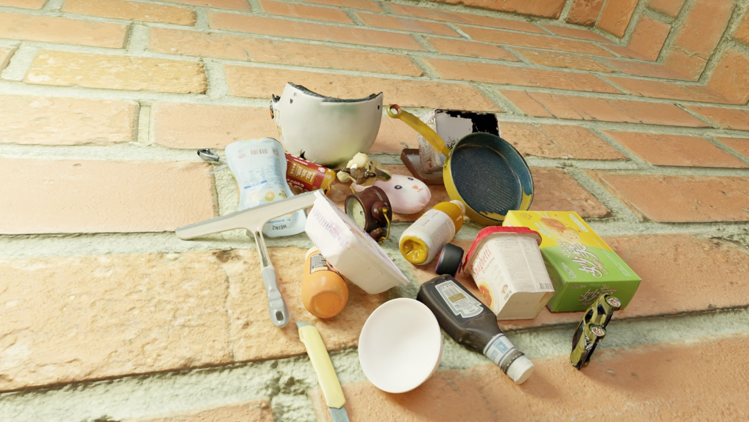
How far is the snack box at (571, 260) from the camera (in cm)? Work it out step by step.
Opposite edges: (526, 210), (625, 308)
True size: about 24.9 cm
Size in pixels = sqrt((625 - 526)^2 + (308 - 210)^2) = 139 px
Focal length: about 540 px
Distance = focal length * true size / size in pixels = 540 * 24.9 / 139 = 96.7 cm
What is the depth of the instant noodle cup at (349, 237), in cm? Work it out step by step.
Opposite edges: (314, 193), (406, 285)
True size: about 19.6 cm
Size in pixels = sqrt((406 - 314)^2 + (285 - 193)^2) = 130 px
Distance = focal length * true size / size in pixels = 540 * 19.6 / 130 = 81.4 cm
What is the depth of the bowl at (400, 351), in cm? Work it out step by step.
Opposite edges: (399, 298), (399, 393)
True size: about 12.4 cm
Size in pixels = 393 - 298 = 95 px
Distance = focal length * true size / size in pixels = 540 * 12.4 / 95 = 70.5 cm
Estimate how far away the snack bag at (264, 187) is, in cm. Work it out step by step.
Opposite edges: (247, 139), (281, 237)
True size: about 17.9 cm
Size in pixels = sqrt((281 - 247)^2 + (237 - 139)^2) = 104 px
Distance = focal length * true size / size in pixels = 540 * 17.9 / 104 = 92.9 cm
